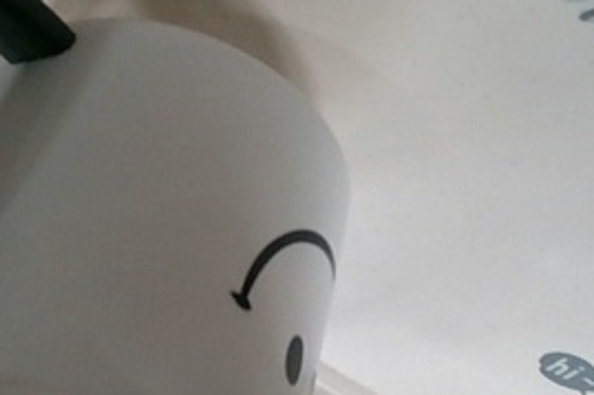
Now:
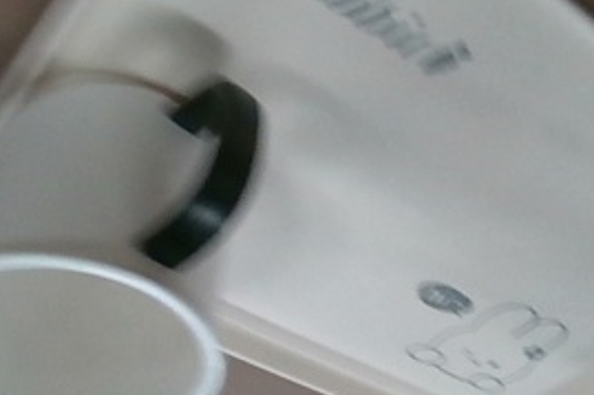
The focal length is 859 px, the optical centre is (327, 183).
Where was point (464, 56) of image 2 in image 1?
out of view
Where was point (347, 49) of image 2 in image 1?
[526, 24]
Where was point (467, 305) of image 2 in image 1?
out of view
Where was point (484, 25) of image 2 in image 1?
out of view
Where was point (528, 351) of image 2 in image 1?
out of view
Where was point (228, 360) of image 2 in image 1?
out of view
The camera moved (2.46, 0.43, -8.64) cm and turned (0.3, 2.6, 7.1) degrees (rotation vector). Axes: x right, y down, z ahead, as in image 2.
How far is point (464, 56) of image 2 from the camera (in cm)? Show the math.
Match in image 1: out of view, so can't triangulate
Estimated depth ~ 28.2 cm
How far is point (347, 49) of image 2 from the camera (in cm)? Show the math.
Match in image 1: (526, 24)
Lens distortion: small
Corrected for the turn = (526, 24) rotated by (-0.3, -2.6, -7.1) degrees = (465, 9)
Parallax in x = 465 - 347 = 118 px
Pixels from centre = 465 - 327 = 138 px
Depth = (focal length * move right - pixels from centre * move ahead) / parallax = (859 * 2.46 - 138 * (-8.64)) / 118 = (2113.14 - (-1192.32)) / 118 = 3305.46 / 118 = 28.0 cm
